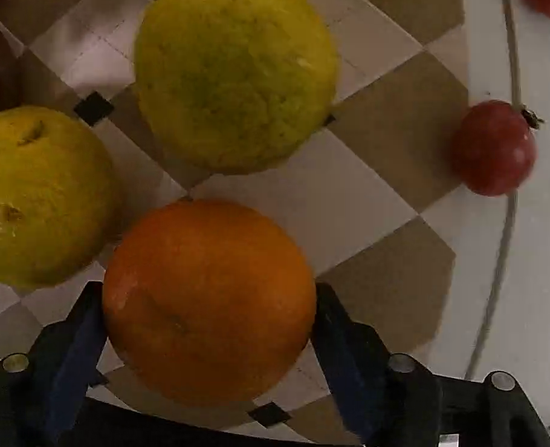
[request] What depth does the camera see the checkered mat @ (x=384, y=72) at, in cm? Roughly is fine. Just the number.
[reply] 11
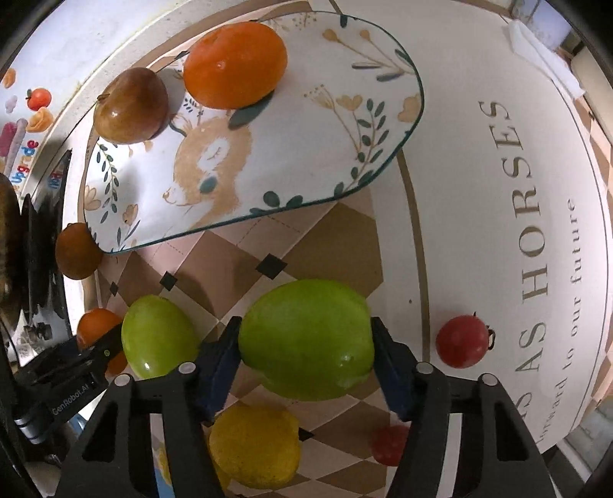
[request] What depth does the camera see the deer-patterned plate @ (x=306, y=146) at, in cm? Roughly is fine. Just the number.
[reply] 12
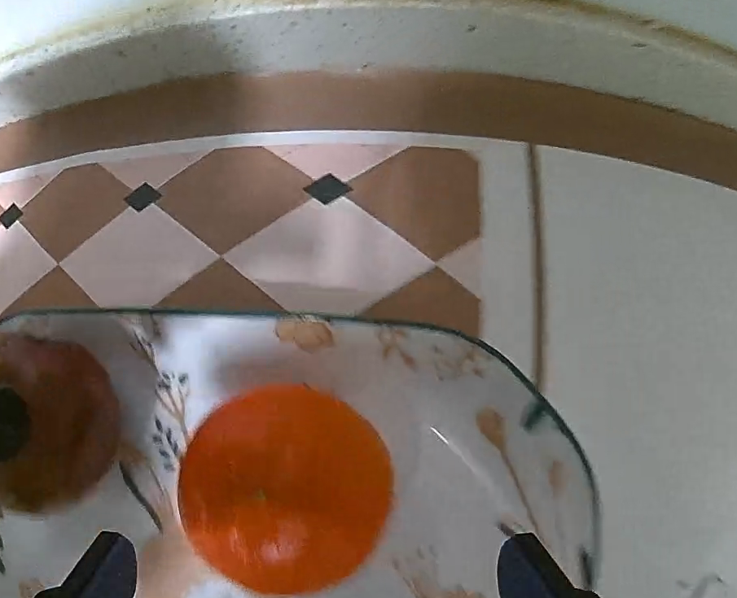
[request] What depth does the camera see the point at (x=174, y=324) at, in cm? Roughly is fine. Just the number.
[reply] 17
